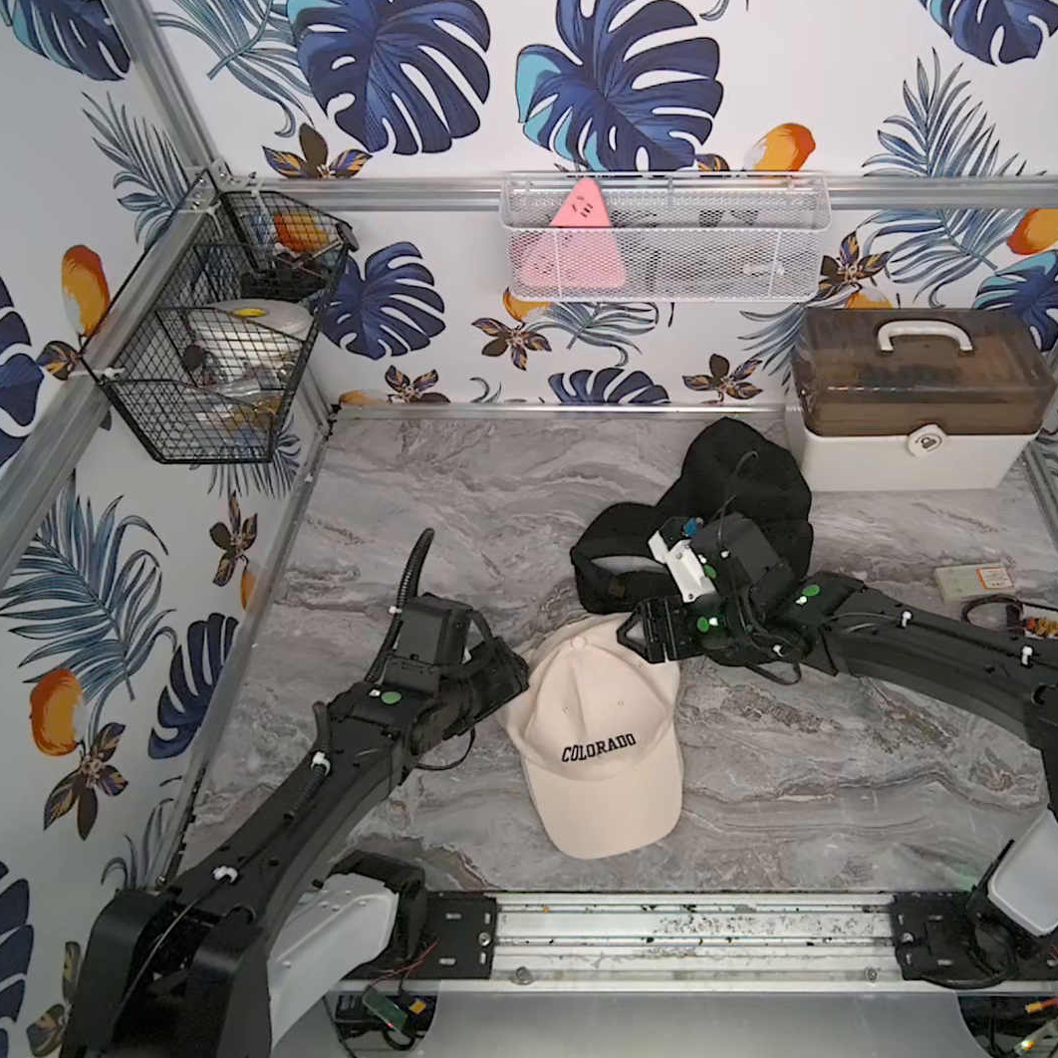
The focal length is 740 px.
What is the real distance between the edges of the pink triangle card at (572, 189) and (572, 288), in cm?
11.6
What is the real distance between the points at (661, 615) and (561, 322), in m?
0.571
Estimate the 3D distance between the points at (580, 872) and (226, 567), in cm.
61.9
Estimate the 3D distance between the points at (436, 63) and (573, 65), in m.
0.155
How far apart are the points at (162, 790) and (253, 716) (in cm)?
12.0
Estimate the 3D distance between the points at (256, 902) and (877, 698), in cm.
71.6
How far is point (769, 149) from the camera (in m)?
0.921
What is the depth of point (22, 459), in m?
0.649
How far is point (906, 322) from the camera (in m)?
1.041
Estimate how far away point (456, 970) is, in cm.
74.1
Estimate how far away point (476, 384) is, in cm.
125.0
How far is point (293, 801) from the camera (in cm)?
50.8
